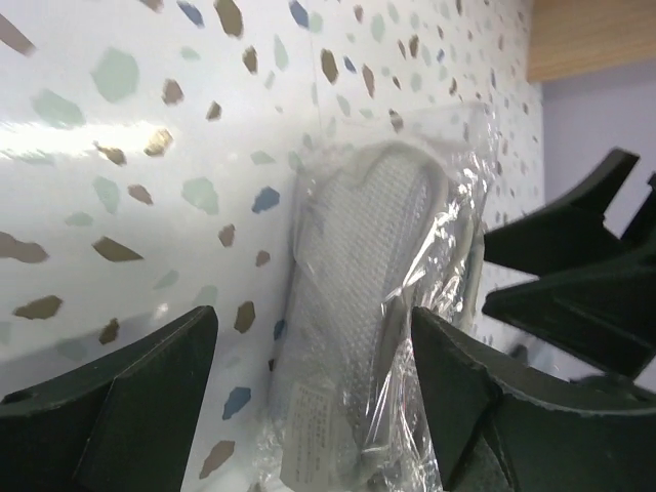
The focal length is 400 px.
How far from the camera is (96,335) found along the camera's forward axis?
0.488 ft

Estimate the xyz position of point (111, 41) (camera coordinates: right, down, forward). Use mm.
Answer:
(-84, -78, 148)

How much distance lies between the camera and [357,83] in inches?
10.26

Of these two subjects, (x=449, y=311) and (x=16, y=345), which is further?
(x=449, y=311)

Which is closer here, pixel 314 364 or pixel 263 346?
pixel 314 364

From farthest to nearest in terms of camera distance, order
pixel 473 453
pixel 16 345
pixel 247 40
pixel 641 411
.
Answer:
pixel 247 40 → pixel 16 345 → pixel 473 453 → pixel 641 411

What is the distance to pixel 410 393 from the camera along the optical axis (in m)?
0.166

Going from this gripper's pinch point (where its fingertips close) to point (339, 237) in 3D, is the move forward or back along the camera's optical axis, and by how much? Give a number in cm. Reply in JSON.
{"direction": "forward", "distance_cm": 3.6}

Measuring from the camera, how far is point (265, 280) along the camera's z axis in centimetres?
21.0

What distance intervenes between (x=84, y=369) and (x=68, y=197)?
79 mm

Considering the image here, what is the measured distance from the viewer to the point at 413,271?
6.45 inches

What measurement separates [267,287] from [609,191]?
0.235m

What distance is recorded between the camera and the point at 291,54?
21.7 cm

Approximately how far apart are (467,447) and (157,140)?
15.5 cm

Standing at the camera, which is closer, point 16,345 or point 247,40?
point 16,345

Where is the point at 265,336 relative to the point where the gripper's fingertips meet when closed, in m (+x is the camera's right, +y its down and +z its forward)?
(-0.028, 0.022, 0.063)

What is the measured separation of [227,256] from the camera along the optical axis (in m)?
0.191

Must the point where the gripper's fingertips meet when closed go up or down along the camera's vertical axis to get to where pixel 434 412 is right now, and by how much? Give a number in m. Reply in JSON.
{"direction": "down", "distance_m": 0.024}

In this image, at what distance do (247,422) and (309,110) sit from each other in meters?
0.173

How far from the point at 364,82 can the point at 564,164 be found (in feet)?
1.636

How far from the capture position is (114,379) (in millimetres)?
81

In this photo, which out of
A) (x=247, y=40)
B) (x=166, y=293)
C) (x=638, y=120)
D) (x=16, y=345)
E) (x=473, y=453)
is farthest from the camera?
(x=638, y=120)

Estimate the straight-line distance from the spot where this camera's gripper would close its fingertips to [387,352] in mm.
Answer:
36

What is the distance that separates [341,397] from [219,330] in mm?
65

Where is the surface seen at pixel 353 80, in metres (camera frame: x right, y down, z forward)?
(0.012, -0.109, 0.258)

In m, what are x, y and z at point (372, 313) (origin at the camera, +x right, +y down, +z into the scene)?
(0.016, 0.026, 0.166)

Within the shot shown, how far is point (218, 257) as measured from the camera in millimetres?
188
